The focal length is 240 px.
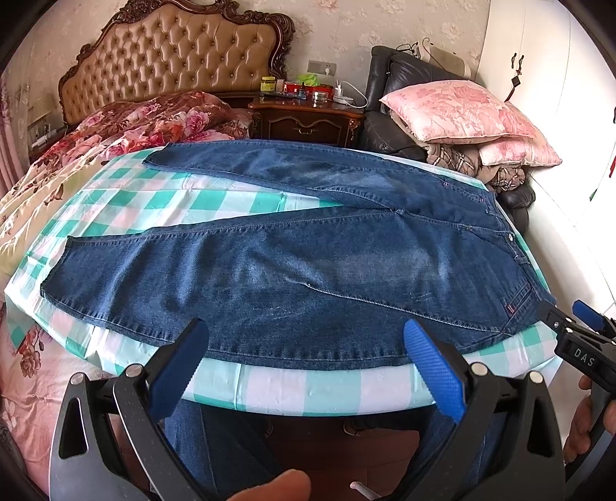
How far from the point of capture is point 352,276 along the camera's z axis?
0.30 m

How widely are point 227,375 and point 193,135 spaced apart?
1.06 metres

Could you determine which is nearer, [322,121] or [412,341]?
[412,341]

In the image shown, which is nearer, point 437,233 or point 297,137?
point 437,233

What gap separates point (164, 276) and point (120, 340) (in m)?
0.11

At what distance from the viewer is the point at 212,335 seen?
0.23 metres

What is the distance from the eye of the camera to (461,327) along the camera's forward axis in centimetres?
25.2

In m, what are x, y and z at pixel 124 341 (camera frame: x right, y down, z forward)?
(-0.226, 0.108, 0.211)

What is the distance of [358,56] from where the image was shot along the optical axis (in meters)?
1.10

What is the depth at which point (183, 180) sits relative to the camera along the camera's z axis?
454mm

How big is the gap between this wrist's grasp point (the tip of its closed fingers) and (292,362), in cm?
11.8

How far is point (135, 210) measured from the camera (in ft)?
1.24

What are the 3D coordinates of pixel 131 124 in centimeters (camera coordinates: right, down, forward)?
(-95.1, -69.5, 86.5)

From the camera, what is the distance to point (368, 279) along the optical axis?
0.30m

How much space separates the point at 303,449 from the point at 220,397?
0.62m

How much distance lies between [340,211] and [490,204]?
0.42 metres

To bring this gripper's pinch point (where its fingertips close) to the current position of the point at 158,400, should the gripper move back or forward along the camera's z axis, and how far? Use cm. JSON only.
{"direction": "back", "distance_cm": 7.4}

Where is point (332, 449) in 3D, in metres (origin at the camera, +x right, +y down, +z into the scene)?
(0.081, 0.638, 0.573)

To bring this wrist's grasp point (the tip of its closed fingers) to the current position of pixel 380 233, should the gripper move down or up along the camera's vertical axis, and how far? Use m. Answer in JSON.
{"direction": "up", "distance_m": 0.066}

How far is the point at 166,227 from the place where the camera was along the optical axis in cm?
33.4

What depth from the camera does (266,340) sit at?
232mm

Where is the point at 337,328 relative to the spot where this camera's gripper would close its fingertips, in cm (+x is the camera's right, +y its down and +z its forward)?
(3.2, 4.7, 11.9)

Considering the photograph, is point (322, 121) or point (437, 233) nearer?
point (437, 233)

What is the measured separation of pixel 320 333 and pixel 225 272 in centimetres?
14.2

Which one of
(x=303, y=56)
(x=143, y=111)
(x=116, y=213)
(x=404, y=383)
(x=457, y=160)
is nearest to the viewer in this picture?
(x=404, y=383)

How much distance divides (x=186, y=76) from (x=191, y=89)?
0.12m

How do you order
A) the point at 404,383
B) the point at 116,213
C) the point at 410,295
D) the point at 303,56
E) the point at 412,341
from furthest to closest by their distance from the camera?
the point at 303,56 > the point at 116,213 > the point at 410,295 > the point at 404,383 > the point at 412,341
